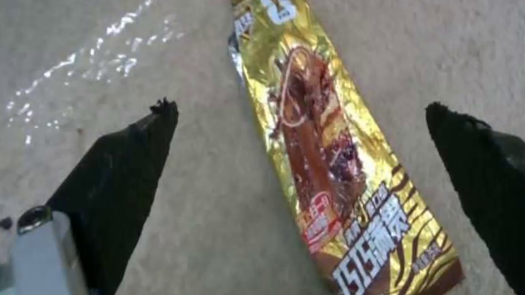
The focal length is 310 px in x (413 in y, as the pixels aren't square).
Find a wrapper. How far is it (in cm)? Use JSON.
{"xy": [327, 151], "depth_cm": 20.1}
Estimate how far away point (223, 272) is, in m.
0.20
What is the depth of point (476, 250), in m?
0.18
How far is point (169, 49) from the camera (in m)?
0.24
